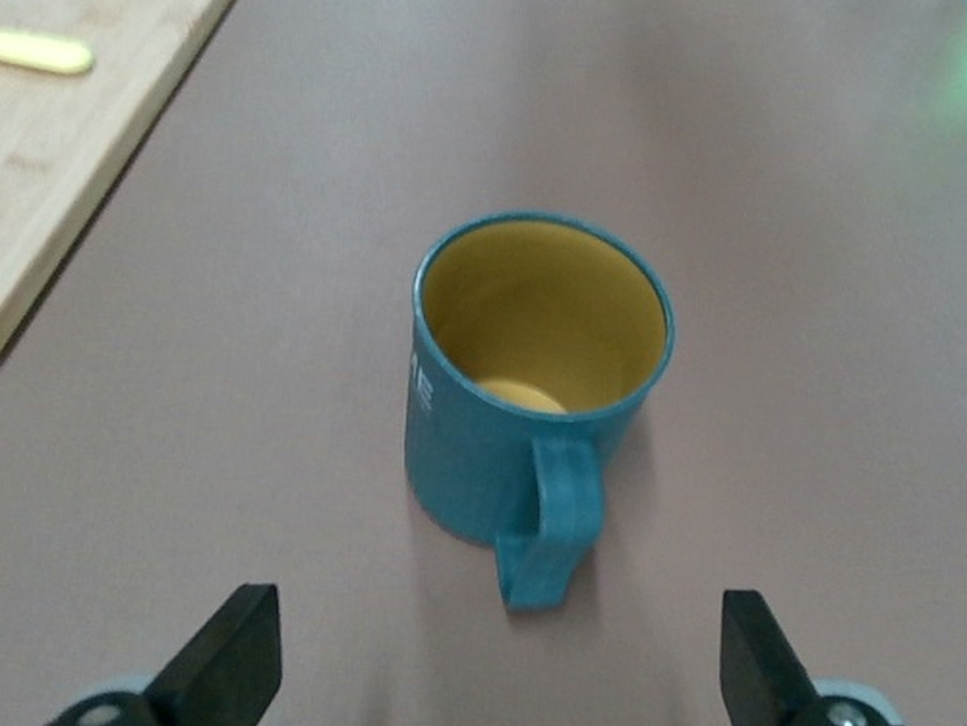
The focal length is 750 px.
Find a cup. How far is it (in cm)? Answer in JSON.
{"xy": [542, 322], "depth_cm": 28.5}
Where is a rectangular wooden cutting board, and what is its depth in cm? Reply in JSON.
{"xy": [28, 148], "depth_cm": 32.8}
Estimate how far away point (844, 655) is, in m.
0.272
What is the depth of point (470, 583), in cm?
26.2
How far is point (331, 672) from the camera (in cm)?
23.4
